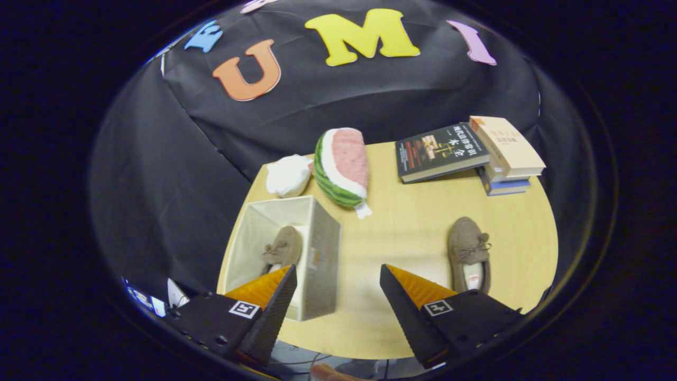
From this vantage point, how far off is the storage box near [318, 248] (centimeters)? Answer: I'd estimate 30.9 cm.
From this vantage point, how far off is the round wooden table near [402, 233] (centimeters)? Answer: I'd estimate 39.2 cm.
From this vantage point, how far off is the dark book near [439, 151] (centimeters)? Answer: I'd estimate 41.3 cm.
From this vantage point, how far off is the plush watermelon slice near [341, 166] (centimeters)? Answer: I'd estimate 42.1 cm.
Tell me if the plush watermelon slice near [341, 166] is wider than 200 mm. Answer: no
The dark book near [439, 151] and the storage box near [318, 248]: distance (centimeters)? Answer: Straight line: 42.3 cm.
